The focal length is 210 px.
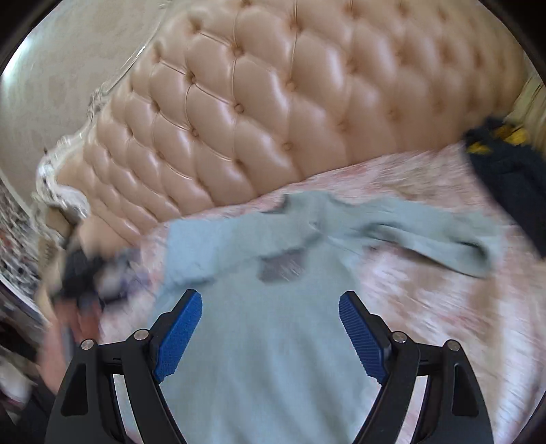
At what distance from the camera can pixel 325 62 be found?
0.32 metres

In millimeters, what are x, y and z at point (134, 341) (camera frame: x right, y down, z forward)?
(-53, 42, 64)

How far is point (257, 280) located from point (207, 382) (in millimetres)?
160

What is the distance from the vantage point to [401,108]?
0.35 m

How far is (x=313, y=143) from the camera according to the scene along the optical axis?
449mm

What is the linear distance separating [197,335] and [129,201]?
59.3cm

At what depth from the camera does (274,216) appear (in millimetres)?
376

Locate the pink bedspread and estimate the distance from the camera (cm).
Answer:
(427,307), 16.9 cm

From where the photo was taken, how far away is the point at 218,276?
13.49 inches

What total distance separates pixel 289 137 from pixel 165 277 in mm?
418

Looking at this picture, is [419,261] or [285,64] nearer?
[419,261]

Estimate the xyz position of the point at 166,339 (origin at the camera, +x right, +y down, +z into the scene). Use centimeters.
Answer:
(-4.1, 4.2, 7.0)

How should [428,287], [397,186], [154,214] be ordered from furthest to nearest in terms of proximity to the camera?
[154,214], [397,186], [428,287]

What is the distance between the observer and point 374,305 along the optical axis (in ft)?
0.66

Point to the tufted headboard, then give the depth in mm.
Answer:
[255, 119], 426 mm

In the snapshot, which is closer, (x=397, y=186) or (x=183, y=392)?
(x=183, y=392)

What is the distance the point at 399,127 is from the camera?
0.38 metres

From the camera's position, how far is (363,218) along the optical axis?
10.37 inches

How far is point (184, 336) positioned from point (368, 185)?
1.196ft

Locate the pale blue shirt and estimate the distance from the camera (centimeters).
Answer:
(273, 341), 21.9 centimeters
